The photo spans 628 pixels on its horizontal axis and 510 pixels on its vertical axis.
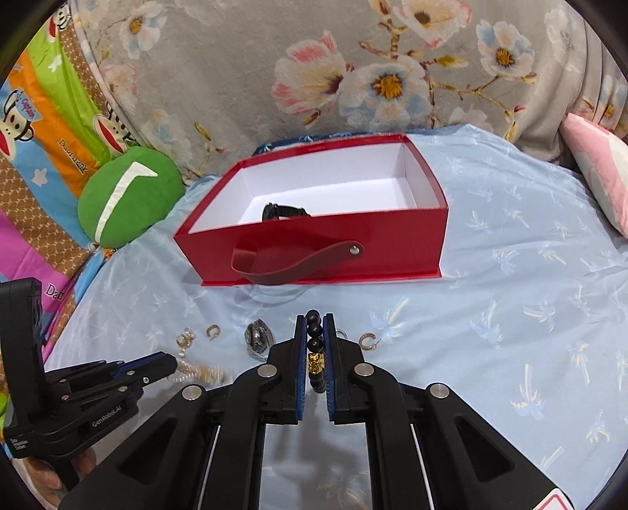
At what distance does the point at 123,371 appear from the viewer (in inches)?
4.99

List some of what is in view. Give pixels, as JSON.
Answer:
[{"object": "black watch", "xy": [285, 212]}]

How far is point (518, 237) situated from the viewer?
261 millimetres

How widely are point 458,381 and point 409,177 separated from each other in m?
0.333

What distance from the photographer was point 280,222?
238 mm

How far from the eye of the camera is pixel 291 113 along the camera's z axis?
497mm

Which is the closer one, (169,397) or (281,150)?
(169,397)

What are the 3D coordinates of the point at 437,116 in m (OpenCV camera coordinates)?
(0.296, -0.357, 0.457)

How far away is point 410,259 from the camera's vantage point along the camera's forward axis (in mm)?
249

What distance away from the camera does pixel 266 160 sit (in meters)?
0.437

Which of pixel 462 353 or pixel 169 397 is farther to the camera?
pixel 169 397

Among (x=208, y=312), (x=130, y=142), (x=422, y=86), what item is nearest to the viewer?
(x=208, y=312)

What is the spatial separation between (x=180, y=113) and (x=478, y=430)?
2.424 feet

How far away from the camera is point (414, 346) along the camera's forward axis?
206mm

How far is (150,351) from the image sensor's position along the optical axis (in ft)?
0.863

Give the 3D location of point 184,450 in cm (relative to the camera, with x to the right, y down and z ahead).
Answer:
(-3.1, 4.4, 3.9)

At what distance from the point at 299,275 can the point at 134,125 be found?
2.408 feet

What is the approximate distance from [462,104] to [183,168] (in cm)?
79.9
